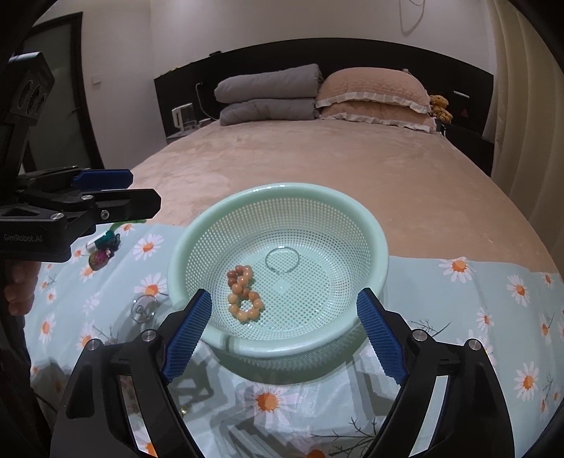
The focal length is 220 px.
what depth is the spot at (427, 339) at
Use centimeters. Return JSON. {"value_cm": 6.6}
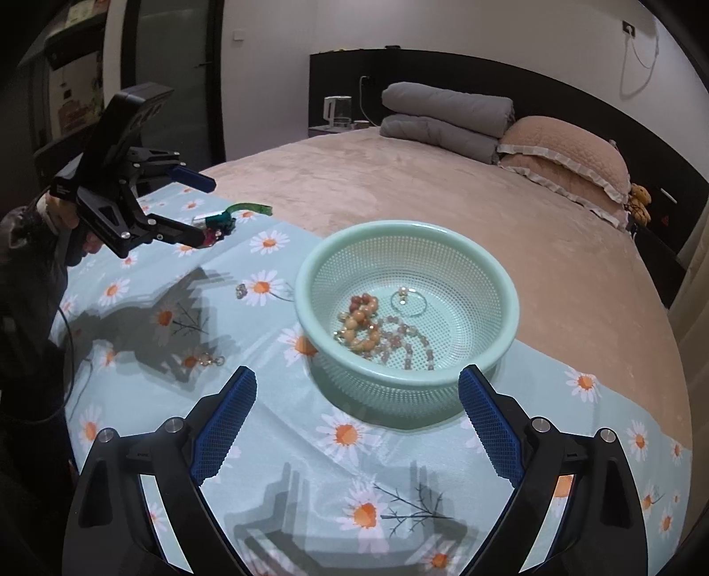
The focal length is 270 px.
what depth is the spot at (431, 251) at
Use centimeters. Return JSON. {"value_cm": 31.7}
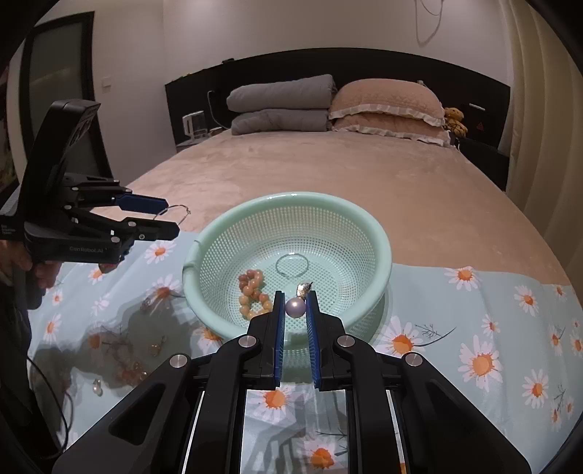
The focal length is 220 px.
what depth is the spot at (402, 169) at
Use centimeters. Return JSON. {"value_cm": 58.0}
